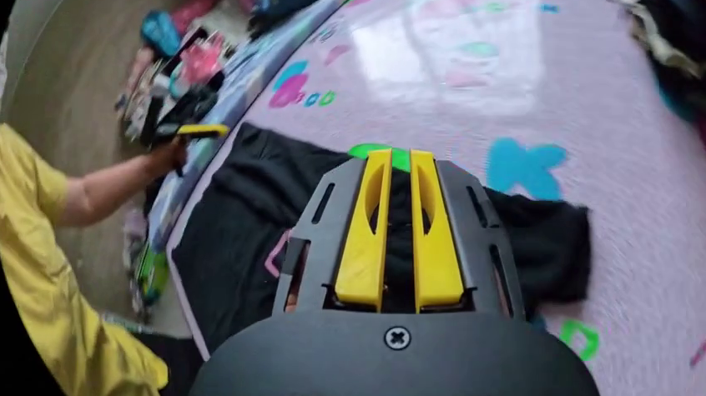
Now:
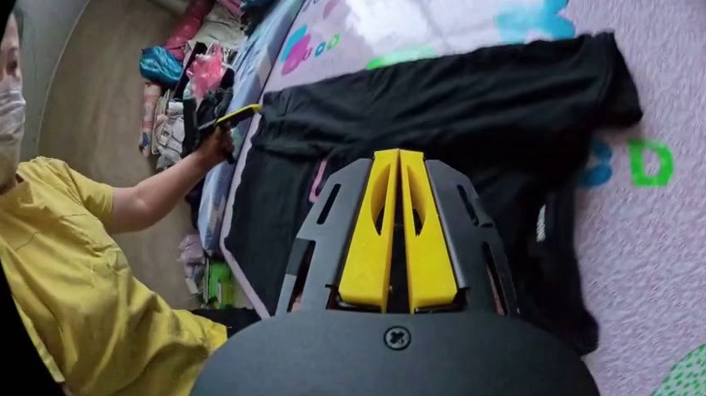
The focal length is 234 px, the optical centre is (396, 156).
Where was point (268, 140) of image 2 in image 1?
[234, 179]
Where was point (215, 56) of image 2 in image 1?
[214, 48]
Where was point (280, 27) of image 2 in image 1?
[282, 52]
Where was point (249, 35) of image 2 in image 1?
[252, 40]
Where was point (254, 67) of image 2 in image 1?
[245, 85]
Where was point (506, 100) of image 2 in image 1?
hidden
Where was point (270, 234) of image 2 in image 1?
[220, 274]
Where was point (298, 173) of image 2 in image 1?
[259, 229]
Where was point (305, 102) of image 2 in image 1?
[282, 157]
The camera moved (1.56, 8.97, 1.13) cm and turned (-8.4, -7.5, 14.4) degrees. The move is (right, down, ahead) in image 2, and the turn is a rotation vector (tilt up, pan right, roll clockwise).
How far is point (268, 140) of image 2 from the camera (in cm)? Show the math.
In image 1: (234, 179)
Lens distortion: too large to triangulate
Depth ≈ 51.2 cm
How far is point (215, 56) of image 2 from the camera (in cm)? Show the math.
In image 1: (214, 48)
Lens distortion: too large to triangulate
Depth ≈ 106.4 cm
